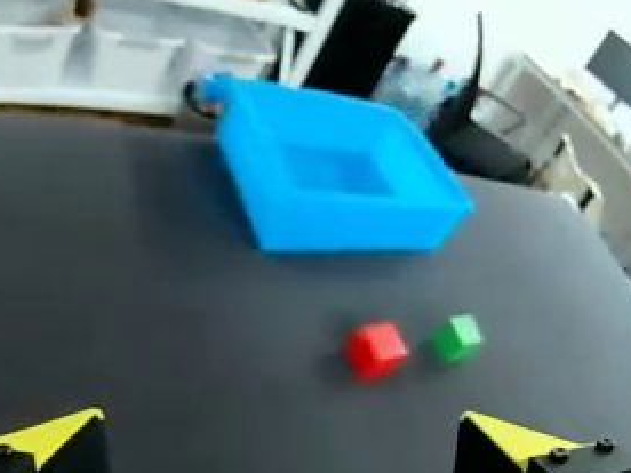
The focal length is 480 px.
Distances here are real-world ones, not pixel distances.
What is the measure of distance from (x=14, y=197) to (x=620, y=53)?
3.33 m

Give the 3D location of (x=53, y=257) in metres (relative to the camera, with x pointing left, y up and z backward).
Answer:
(0.185, -0.014, -0.306)

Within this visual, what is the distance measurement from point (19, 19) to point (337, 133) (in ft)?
4.08

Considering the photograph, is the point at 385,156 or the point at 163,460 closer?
the point at 163,460

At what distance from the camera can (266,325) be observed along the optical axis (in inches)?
13.96

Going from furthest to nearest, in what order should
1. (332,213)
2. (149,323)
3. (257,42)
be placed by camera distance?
(257,42)
(332,213)
(149,323)

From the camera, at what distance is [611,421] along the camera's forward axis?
46.9cm

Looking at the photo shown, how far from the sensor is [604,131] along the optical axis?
2.21 meters

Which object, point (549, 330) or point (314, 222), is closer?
point (314, 222)

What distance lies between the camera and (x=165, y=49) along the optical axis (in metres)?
1.40

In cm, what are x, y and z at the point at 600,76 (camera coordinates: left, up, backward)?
(-188.8, 104.6, -265.6)

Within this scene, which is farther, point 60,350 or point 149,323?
point 149,323

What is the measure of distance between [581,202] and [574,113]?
1.09 m

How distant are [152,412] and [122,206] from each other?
6.98 inches

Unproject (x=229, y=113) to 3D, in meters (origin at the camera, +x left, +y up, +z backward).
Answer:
(0.083, 0.121, -0.456)

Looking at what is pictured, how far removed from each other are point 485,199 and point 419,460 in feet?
1.53

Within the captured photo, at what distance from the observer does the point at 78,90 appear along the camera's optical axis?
1.37m

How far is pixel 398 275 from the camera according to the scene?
0.47 m

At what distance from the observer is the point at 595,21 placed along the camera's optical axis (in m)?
2.54

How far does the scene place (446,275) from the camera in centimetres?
50.8

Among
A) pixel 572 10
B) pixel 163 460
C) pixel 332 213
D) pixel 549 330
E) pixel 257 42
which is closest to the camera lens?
pixel 163 460

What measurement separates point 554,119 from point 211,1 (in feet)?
7.37

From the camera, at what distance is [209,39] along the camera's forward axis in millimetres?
1564
